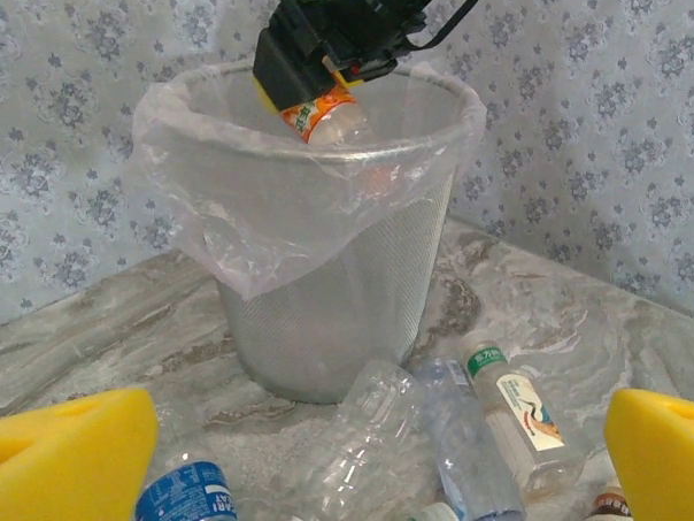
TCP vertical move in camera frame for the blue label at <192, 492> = Down
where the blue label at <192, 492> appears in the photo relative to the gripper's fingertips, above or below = Below
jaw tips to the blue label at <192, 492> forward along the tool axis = 139 millimetres
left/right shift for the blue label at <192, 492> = 131 millimetres left
